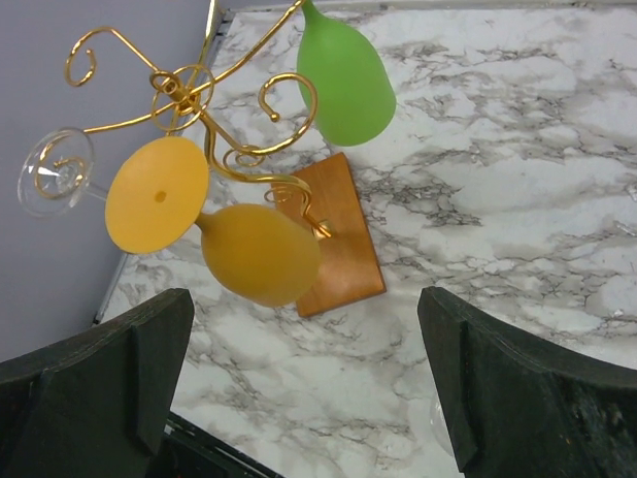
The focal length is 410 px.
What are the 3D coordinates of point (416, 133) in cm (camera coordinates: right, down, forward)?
(14.0, -14.9, 57.6)

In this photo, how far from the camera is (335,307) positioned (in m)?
0.530

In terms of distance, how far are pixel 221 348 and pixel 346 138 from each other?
0.368 metres

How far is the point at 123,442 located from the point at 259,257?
0.209m

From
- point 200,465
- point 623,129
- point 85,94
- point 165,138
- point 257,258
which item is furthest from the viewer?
point 85,94

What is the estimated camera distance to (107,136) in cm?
69.7

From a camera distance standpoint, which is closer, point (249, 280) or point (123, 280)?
point (249, 280)

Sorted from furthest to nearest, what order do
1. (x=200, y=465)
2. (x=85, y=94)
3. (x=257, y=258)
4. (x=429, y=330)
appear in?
(x=85, y=94), (x=200, y=465), (x=257, y=258), (x=429, y=330)

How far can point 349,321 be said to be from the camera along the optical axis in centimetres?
53.1

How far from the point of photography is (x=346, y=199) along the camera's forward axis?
0.563 m

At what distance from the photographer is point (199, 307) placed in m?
0.626

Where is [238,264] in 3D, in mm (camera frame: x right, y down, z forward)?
(-59, 19, 299)

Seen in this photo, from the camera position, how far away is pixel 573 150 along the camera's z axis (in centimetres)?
48.9

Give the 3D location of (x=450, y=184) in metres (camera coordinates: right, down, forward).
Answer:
(0.175, -0.072, 0.535)

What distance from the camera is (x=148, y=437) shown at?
0.111 metres

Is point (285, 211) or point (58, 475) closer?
point (58, 475)

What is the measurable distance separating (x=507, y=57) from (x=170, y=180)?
52.1 cm

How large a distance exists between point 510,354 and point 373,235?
47.3 centimetres

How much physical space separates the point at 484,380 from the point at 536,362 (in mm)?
17

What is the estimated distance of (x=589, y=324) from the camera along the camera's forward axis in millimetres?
430

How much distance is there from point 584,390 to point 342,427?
1.593ft

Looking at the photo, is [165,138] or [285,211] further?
[285,211]

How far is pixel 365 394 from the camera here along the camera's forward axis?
0.496 meters
